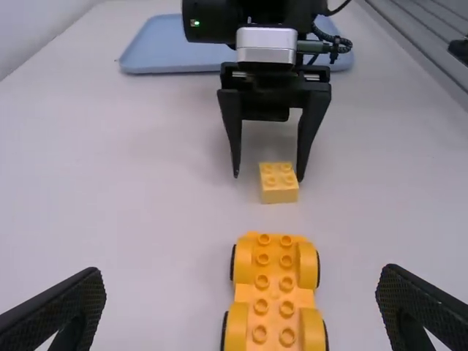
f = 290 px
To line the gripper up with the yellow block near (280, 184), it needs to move 4 cm to the right.
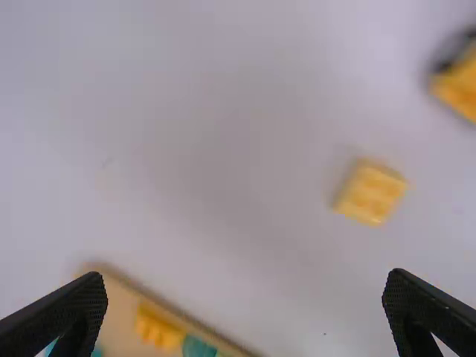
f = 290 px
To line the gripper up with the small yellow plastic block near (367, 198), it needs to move 9 cm to the right.
